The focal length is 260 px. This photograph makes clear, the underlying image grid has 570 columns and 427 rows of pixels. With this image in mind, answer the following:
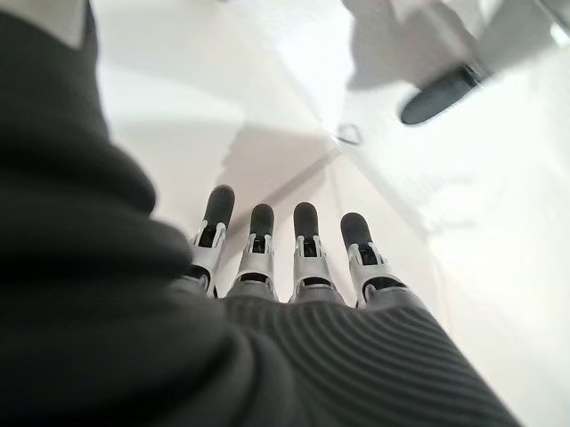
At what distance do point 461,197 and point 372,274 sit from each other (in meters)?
0.507

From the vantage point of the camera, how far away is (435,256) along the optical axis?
20.84 inches

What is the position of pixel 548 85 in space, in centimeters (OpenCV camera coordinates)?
(43.1, -19.7, 38.7)

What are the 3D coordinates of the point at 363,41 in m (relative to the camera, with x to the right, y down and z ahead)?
(0.175, -0.304, 0.461)

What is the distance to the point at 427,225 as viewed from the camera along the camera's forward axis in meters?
0.518

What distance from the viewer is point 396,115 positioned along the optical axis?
0.479 m

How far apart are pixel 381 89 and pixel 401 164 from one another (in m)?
0.141

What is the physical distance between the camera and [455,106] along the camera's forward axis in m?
0.443

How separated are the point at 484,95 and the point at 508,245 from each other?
0.881ft

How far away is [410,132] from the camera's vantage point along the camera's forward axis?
481mm

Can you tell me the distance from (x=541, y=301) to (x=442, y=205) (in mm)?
259

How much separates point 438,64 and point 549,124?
0.636 ft

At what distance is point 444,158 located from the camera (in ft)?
1.553

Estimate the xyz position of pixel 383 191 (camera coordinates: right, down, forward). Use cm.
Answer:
(23.8, -4.8, 52.7)

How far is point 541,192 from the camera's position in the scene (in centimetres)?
43.5

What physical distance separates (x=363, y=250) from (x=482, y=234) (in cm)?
52.5

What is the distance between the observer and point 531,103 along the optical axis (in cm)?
40.3

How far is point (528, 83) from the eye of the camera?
396 millimetres
